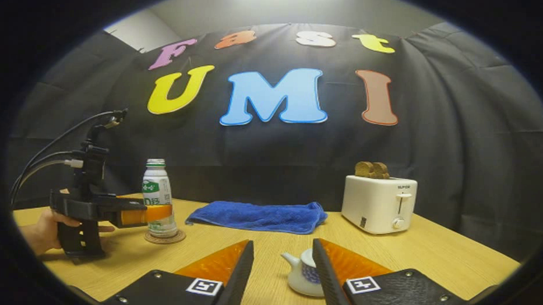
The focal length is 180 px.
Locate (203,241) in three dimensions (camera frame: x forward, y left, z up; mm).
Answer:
(293, 141, -197)

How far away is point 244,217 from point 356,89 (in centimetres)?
60.9

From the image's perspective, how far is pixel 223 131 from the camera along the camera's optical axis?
590 mm

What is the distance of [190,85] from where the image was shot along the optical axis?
631 millimetres

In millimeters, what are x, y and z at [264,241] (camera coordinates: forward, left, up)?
(318, 15, -205)

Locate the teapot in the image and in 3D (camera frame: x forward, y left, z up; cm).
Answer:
[302,274], at (14.5, -3.5, -14.7)

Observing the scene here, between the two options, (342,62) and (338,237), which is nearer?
(338,237)

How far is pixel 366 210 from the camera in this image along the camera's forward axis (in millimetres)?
345

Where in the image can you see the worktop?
[439,252]

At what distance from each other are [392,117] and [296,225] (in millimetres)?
543

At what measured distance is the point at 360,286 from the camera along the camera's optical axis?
0.049 metres

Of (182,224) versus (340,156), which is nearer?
(182,224)

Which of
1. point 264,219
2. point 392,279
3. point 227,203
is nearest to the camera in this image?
point 392,279

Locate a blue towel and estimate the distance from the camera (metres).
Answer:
[258,217], 0.419 metres

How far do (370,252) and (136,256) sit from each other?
44.7cm

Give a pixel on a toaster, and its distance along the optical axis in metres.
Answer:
[380,204], 0.322 metres

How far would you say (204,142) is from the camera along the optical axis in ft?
1.979

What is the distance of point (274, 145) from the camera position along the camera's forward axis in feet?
1.845

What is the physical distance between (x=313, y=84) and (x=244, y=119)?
0.279 m

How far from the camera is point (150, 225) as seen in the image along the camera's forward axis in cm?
25.7

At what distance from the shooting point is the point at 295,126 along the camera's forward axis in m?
0.559
